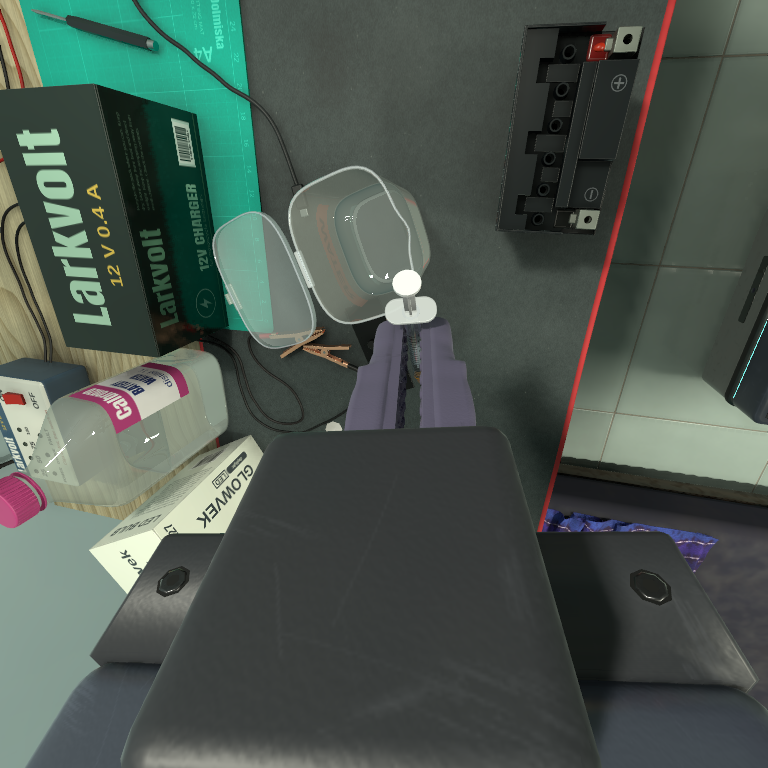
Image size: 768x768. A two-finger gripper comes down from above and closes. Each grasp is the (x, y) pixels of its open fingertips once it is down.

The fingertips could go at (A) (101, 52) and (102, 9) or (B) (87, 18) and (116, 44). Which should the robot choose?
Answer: A

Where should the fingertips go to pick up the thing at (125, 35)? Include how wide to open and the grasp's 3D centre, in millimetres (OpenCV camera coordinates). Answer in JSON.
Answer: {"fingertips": [[97, 6], [99, 53]], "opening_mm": 32, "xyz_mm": [-245, -304, 344]}

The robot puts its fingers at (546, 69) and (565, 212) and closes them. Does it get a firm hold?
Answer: No

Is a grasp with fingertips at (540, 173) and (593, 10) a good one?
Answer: No

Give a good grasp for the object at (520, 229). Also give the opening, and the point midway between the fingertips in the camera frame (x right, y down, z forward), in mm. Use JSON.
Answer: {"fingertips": [[490, 143], [627, 145]], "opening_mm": 83, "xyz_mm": [111, -154, 257]}

